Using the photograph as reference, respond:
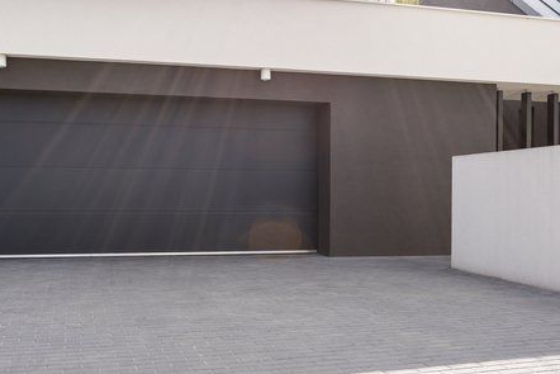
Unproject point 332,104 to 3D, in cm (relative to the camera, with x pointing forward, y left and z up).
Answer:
(1197, -91, 141)

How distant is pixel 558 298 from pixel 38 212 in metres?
7.98

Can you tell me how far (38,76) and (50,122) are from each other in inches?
32.3

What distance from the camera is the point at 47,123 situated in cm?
1142

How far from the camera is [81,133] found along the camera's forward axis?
1153 centimetres

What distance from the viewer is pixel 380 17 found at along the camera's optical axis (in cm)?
1196

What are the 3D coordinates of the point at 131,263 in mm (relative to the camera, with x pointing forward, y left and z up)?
(10836, 2322, -1189)

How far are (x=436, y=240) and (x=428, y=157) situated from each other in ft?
4.82

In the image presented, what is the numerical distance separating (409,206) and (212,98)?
3.92 meters

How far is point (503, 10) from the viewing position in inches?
580

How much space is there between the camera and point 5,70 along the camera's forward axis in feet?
35.6

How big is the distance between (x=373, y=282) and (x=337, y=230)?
3.05m

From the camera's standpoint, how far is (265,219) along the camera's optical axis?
12.3m

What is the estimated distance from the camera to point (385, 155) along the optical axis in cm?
1218

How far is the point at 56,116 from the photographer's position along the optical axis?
11.4 meters

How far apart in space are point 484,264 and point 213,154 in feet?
16.1

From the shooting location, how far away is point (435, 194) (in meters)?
12.4

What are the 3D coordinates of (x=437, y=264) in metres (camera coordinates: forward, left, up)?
(11.08, -2.52, -1.24)
